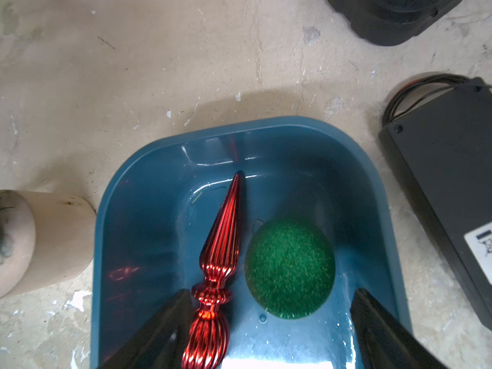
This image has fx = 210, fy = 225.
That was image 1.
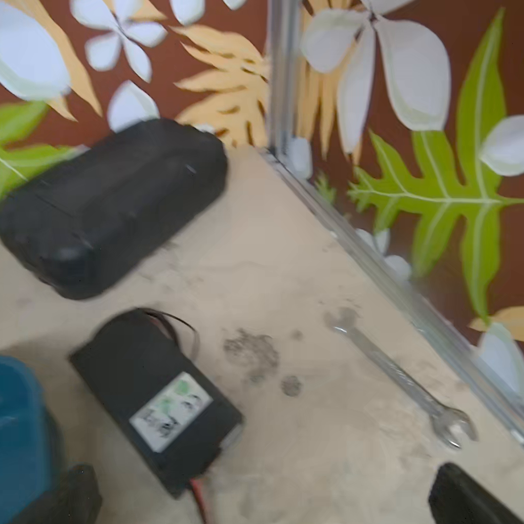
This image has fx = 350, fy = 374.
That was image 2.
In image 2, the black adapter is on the left.
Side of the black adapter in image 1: right.
